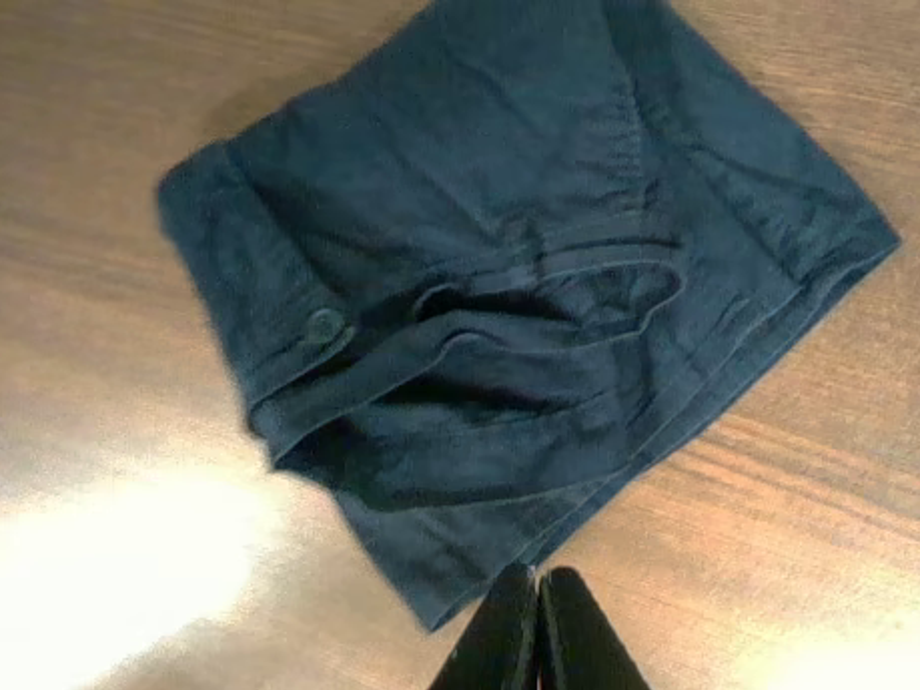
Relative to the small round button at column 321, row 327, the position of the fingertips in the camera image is lower.
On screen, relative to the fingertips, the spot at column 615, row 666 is lower.
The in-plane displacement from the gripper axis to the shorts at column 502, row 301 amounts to 2.0 centimetres left and 4.5 centimetres down.
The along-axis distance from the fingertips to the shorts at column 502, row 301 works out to 25.5 centimetres.
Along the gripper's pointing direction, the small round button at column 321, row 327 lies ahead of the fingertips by 23.6 centimetres.
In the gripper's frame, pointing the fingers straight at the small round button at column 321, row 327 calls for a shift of 11.2 centimetres left and 5.2 centimetres down.
